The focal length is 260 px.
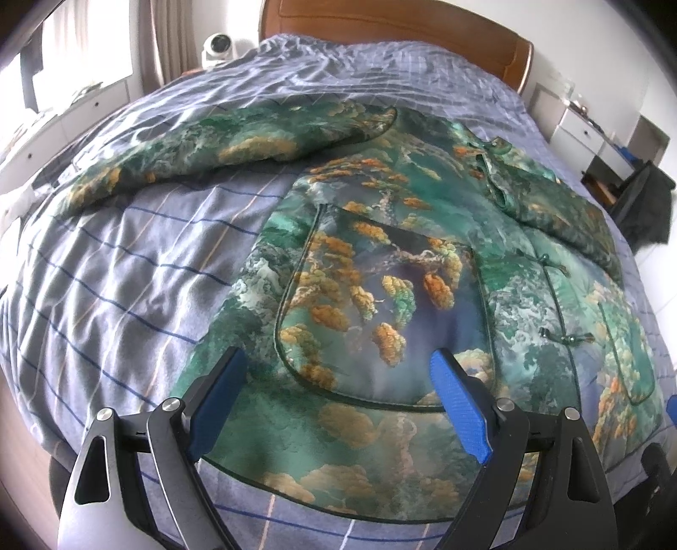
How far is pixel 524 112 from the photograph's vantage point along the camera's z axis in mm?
856

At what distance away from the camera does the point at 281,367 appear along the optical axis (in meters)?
0.121

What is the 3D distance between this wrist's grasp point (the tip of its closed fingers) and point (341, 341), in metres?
0.007

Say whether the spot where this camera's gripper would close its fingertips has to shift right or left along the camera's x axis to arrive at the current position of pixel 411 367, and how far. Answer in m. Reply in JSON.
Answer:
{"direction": "right", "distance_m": 0.040}

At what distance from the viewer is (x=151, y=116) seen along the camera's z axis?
1.190 feet

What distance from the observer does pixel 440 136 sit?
15.00 inches

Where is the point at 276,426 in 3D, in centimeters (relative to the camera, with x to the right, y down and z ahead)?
(-2.8, 6.8, 10.5)

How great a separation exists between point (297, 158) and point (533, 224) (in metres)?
0.300

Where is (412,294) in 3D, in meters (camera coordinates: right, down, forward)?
(0.048, 0.009, 0.162)

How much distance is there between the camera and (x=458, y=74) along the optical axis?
92.4 cm

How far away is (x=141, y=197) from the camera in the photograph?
0.223m

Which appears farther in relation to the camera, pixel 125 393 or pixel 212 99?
pixel 212 99

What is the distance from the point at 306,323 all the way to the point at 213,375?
0.062 m

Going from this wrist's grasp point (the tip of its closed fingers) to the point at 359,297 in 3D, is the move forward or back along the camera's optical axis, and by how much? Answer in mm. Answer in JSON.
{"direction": "forward", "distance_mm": 27}

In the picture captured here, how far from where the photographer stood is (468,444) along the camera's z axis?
0.062 metres

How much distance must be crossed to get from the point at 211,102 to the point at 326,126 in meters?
0.362

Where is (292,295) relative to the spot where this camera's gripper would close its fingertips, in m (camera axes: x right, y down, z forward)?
(-0.026, -0.026, 0.019)

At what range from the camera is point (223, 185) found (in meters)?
0.243

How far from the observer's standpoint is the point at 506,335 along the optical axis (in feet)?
0.508

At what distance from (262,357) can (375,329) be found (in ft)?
0.208

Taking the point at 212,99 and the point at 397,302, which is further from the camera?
the point at 212,99

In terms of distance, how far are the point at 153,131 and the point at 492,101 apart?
137.9 cm

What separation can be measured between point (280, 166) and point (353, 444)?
0.912ft

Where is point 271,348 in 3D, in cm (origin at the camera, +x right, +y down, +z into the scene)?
(-3.3, 3.5, 12.6)

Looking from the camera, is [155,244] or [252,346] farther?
[155,244]

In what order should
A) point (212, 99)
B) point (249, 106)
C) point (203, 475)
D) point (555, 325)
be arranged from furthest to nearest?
point (212, 99), point (249, 106), point (555, 325), point (203, 475)

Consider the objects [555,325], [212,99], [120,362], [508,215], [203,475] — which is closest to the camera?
[203,475]
